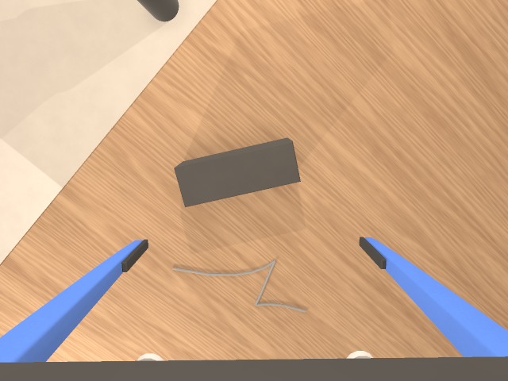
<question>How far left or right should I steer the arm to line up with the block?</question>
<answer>0.7 inches to the left.</answer>
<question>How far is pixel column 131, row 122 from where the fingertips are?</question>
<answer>Approximately 14.1 inches.</answer>
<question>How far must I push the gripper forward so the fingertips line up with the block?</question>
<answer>Approximately 10.2 inches.</answer>
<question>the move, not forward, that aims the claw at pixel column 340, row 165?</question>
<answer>4.8 inches to the right / 0.1 inches up.</answer>
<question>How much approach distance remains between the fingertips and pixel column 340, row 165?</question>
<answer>Approximately 12.6 inches.</answer>
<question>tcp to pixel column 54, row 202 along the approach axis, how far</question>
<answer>Approximately 12.5 inches.</answer>
